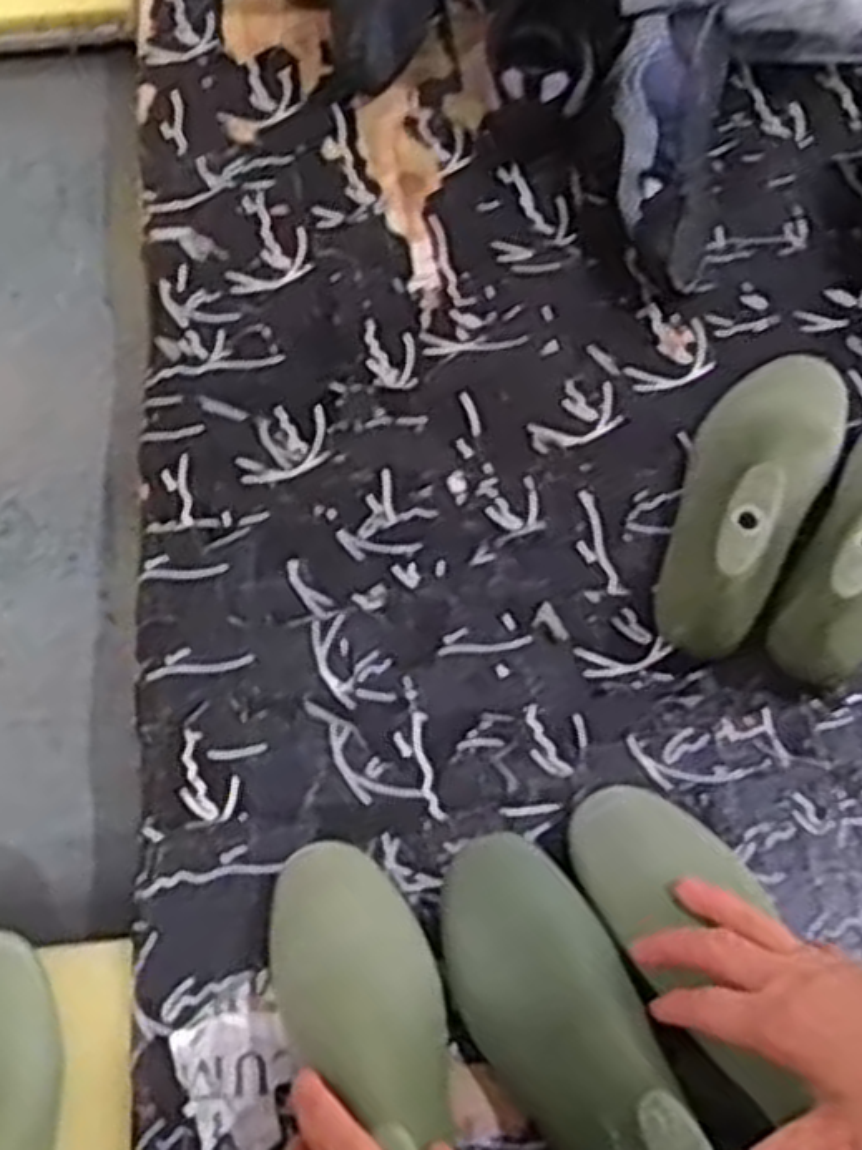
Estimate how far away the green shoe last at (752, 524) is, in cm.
73.3
